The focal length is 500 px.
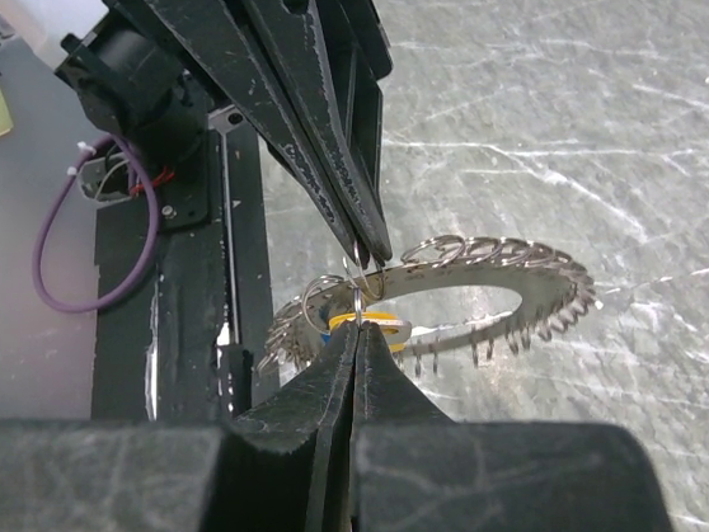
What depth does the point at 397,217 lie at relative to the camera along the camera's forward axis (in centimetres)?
44.2

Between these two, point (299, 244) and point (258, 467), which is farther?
point (299, 244)

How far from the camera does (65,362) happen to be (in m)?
0.43

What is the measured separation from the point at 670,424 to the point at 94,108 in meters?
0.49

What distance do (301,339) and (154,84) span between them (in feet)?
1.03

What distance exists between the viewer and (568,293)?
197 millimetres

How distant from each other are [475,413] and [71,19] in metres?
0.41

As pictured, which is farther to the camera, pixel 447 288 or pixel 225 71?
pixel 447 288

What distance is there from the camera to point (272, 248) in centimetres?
45.0

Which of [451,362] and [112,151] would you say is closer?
[451,362]

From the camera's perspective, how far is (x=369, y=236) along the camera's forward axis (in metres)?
0.16

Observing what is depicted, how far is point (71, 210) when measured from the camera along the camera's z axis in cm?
50.8

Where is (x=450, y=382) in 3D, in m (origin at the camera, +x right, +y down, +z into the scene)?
(0.072, 0.087, 0.370)

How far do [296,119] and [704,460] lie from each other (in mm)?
345

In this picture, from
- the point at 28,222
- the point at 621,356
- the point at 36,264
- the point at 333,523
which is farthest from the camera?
the point at 28,222

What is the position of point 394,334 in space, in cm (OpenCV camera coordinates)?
(1.4, 2.4, 17.5)

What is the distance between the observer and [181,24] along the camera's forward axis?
0.467ft

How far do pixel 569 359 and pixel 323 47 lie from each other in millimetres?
303

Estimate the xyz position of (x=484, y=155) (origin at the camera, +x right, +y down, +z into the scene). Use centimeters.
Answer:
(12.0, -10.1, 45.4)

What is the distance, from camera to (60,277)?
474 mm

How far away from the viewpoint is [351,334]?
13.0cm

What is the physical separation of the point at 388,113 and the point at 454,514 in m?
0.50

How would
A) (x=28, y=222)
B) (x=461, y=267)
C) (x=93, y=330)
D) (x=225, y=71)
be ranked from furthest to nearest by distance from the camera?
(x=28, y=222)
(x=93, y=330)
(x=461, y=267)
(x=225, y=71)
